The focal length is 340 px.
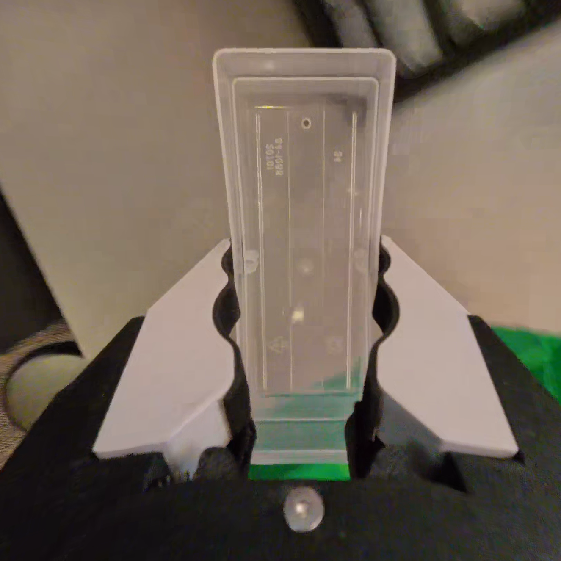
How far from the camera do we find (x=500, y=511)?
0.051 meters

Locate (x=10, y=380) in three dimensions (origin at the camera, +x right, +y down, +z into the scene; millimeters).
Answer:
(-610, 227, 840)

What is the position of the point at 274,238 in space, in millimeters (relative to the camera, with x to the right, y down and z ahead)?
(-1, -16, 130)

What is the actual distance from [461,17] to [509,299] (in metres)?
0.307

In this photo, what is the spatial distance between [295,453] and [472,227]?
0.289 m

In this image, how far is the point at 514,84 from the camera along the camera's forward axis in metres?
0.317

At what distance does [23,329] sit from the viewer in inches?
12.47

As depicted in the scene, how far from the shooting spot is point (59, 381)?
86.8cm

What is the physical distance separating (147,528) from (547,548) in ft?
0.185

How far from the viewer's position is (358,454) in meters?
0.119

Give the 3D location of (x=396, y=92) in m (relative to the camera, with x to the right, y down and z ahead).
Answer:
(0.075, -0.120, 0.208)

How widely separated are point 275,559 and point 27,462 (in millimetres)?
46

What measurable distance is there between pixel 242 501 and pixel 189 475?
0.89 inches

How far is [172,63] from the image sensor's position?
0.792 feet

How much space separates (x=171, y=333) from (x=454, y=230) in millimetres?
321

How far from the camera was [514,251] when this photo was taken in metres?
0.353

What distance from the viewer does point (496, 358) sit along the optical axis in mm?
76

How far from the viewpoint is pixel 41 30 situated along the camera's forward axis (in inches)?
8.70
